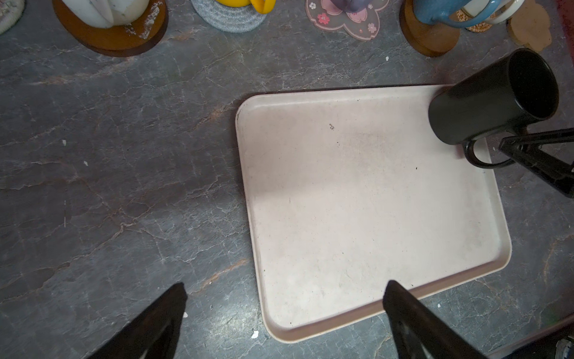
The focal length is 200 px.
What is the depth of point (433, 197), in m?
0.298
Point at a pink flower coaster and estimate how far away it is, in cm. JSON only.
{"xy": [361, 23], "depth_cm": 31.0}
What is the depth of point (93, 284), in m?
0.202
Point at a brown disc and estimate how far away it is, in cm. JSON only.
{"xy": [124, 40], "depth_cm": 22.5}
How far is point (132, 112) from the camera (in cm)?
22.8
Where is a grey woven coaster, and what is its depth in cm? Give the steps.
Pixel: (230, 19)
Edge pixels: (197, 12), (262, 22)
Apparent size = sqrt((262 - 197)^2 + (22 - 12)^2) = 66 px
Physical size: about 8.2 cm
Depth = focal length * physical size / apparent size = 200 * 8.2 / 66 = 24.8 cm
